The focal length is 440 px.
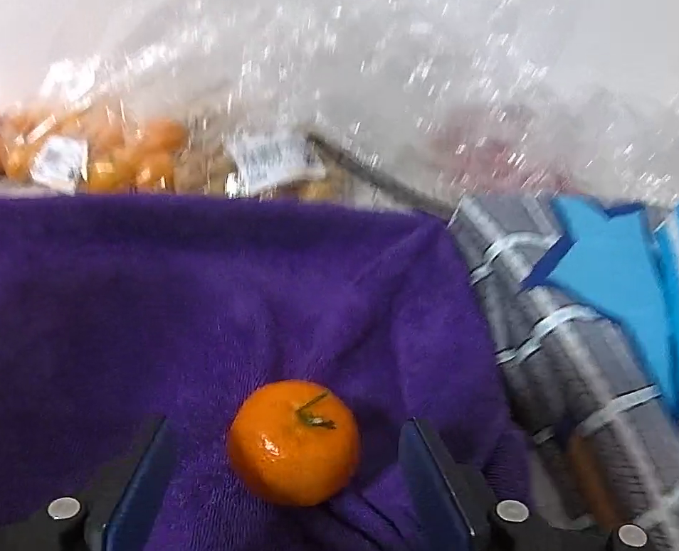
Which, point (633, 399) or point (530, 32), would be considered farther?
point (530, 32)

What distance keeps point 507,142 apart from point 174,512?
11.66 inches

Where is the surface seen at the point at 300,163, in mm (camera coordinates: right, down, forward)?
(-22, -68, 259)

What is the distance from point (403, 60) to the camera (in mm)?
293

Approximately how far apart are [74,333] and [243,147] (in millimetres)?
147

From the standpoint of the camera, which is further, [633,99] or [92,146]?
[633,99]

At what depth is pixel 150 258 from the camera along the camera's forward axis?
21.9 centimetres

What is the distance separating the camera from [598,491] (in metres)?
0.13

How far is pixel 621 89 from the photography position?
1.057 ft

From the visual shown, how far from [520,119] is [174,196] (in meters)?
0.25

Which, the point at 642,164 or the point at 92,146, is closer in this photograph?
the point at 92,146

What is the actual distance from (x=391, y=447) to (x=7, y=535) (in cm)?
13.3

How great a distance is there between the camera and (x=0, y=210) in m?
0.20

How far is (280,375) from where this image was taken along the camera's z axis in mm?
177

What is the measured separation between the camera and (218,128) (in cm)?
27.2

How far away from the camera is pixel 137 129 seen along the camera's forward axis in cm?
26.9

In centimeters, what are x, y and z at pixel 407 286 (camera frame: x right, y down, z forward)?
(3.1, 0.5, 20.1)

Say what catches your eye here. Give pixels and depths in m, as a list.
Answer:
- towel (166, 283): 0.210 m
